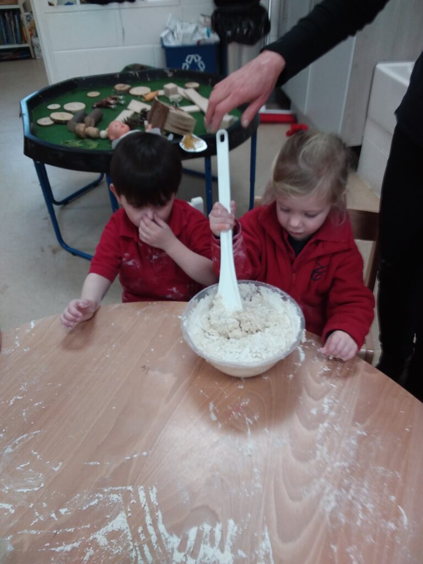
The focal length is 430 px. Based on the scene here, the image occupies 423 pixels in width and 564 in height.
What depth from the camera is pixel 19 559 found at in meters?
0.53

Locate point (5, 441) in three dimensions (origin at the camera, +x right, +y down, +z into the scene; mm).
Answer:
(-317, 245, 655)

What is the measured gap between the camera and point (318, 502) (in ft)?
1.84

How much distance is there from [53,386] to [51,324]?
0.16 metres

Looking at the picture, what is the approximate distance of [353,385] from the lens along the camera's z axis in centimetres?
71

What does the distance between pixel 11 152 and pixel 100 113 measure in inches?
64.1

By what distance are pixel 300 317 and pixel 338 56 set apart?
2494 mm

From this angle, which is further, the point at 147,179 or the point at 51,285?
the point at 51,285

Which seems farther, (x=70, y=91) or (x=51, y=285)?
(x=70, y=91)

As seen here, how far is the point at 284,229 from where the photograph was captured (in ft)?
3.36

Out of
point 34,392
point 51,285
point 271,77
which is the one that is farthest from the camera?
point 51,285

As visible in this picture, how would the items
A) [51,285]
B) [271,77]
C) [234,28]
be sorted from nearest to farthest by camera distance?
[271,77] < [51,285] < [234,28]

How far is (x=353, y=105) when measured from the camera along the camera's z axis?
8.85 feet

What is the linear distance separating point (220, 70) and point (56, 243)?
207 centimetres

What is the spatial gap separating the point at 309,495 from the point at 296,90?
3.58 meters

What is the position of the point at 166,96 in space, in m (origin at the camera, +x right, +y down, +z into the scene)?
(-0.25, -1.03, 2.38)

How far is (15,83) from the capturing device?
4.66 m

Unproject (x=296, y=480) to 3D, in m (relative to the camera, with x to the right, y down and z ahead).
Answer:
(0.12, 0.27, 0.58)

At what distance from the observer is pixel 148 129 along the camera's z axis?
72.4 inches

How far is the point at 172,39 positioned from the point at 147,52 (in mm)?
333

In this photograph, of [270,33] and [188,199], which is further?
[270,33]

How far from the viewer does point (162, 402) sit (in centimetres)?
70

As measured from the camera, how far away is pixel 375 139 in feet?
8.77
